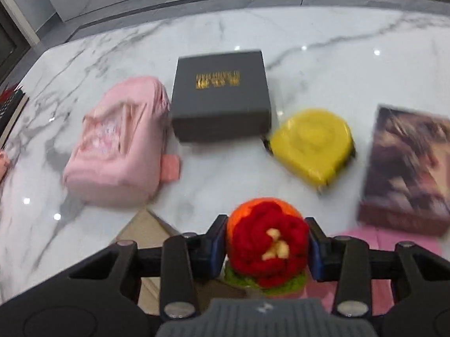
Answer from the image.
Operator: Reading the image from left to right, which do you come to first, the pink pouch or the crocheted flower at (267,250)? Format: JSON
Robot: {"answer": "the pink pouch"}
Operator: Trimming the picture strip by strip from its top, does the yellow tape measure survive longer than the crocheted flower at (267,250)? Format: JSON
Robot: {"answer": "no"}
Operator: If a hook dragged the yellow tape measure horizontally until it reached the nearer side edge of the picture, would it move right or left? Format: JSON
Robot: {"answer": "right"}
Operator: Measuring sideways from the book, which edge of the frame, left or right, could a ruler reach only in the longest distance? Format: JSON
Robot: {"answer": "left"}
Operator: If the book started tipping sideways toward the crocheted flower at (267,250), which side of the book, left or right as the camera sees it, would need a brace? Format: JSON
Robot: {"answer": "left"}
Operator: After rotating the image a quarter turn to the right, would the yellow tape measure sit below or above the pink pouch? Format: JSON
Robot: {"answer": "below"}
